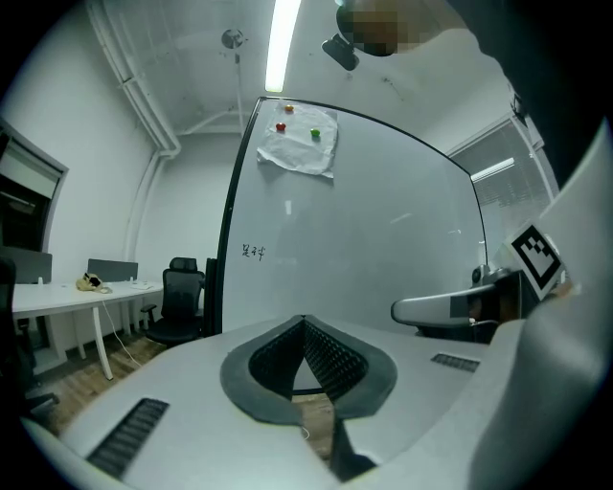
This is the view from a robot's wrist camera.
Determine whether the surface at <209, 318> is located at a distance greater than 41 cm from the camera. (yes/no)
No
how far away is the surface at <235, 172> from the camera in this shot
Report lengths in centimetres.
31.2
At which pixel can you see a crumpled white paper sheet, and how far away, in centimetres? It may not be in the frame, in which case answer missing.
<299, 140>, 35.2 cm
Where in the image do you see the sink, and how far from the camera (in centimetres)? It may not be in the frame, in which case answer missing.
missing
